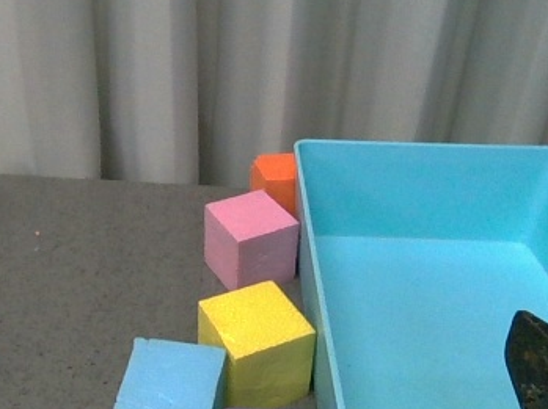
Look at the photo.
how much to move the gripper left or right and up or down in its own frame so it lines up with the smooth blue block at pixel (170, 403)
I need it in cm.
1.8cm left, 22.5cm down

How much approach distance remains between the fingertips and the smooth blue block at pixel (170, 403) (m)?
Approx. 0.179m

